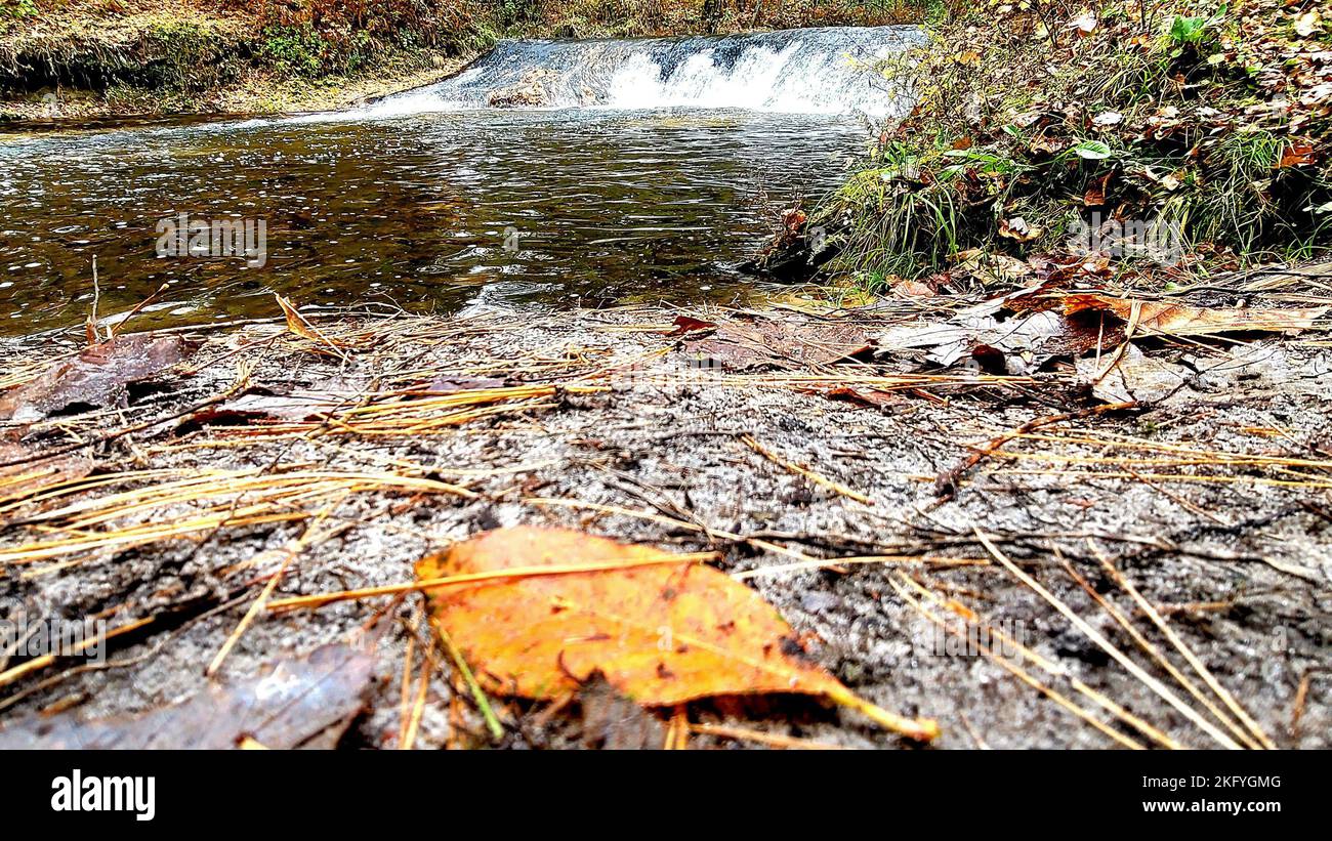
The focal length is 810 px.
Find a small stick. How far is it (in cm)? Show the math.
Position in the image: (1109, 648)
Edge pixels: (975, 531), (1237, 750)
Apparent size = sqrt((1237 - 975)^2 + (750 - 531)^2) = 341 px
Real size: about 4.5 cm
Distance from the camera = focal length * real size / apparent size = 810 * 4.5 / 341 = 10.7 cm
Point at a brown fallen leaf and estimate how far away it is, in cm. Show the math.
Position in the image: (621, 626)
Edge pixels: (417, 574), (937, 725)
Apparent size = sqrt((937 - 417)^2 + (725 - 574)^2) = 541 px
Real size: about 7.5 cm
Distance from the camera = focal length * real size / apparent size = 810 * 7.5 / 541 = 11.2 cm
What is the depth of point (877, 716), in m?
0.104
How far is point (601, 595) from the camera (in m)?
0.115
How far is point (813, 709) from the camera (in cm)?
10.5
